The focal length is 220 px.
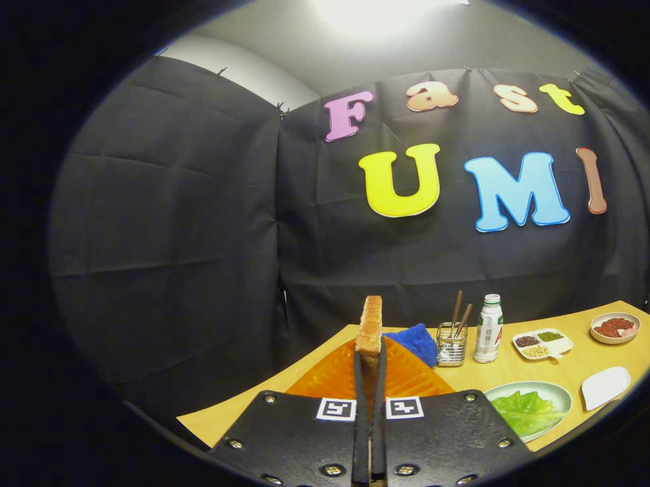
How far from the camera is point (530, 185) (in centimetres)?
44.6

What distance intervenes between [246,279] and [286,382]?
49.3 cm

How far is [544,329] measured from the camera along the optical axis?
0.353m

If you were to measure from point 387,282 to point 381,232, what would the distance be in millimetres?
196

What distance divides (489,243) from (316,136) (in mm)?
840

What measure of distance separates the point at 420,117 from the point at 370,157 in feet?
0.918

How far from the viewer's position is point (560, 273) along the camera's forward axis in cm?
38.8

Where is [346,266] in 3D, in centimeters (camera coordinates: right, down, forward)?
(7.6, 9.7, 79.6)

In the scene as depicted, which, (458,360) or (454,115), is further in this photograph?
(454,115)

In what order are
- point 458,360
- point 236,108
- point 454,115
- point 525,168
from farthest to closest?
point 236,108
point 454,115
point 525,168
point 458,360

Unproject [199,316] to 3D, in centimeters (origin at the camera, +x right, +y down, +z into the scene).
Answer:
(-45.1, 27.2, 64.1)

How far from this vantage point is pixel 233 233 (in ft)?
2.583

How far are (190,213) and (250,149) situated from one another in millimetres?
399

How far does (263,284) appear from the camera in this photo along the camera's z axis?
886 millimetres

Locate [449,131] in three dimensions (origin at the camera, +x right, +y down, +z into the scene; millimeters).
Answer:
(408, -467, 597)

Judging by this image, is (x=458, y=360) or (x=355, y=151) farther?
(x=355, y=151)

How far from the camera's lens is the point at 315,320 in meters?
0.876

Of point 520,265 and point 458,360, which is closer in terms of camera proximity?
point 458,360

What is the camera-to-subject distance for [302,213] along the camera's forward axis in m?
0.890

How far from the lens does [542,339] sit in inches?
11.92

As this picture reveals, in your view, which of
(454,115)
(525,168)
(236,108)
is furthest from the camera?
(236,108)

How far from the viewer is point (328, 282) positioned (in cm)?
83.1

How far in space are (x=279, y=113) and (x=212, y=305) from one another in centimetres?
102.7
